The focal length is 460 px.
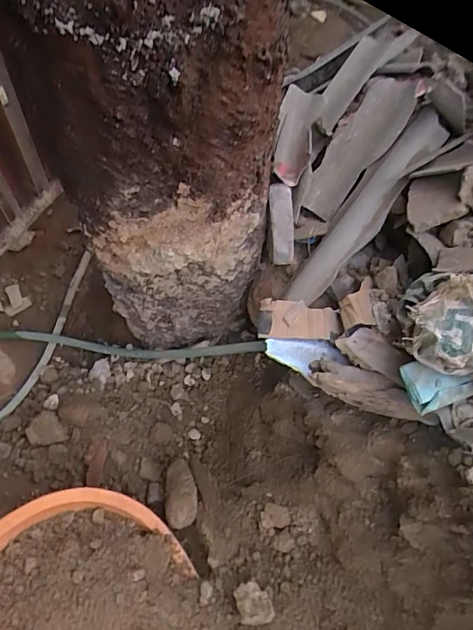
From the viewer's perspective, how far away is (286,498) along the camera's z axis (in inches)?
31.19

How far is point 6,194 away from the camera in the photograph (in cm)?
102.5

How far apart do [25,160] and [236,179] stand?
2.116 ft

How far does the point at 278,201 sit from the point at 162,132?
252 millimetres

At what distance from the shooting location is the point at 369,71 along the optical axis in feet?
2.608

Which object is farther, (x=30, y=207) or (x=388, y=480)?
(x=30, y=207)

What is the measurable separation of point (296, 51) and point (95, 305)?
1.179m

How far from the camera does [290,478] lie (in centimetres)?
79.5

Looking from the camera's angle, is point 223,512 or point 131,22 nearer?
point 131,22

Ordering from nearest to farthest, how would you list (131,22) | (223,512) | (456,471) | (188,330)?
(131,22), (456,471), (223,512), (188,330)

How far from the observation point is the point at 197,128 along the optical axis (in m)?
0.521

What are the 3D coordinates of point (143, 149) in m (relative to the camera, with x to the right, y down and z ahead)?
(-0.106, -0.190, 0.528)

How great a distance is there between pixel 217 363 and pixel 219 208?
1.353 ft

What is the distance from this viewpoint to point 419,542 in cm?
60.5

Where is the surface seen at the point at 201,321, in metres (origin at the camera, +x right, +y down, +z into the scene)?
(-0.070, 0.014, 0.914)

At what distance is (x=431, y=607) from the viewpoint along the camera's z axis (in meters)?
0.593

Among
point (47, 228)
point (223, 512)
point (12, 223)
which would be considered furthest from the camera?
point (47, 228)

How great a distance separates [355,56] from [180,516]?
875 millimetres

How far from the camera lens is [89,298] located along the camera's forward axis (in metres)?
1.151

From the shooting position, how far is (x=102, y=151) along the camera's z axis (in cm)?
52.7

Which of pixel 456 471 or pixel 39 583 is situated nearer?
pixel 456 471

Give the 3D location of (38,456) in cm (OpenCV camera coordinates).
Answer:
(-41.2, 29.4, 96.0)

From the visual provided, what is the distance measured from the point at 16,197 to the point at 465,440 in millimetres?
1024
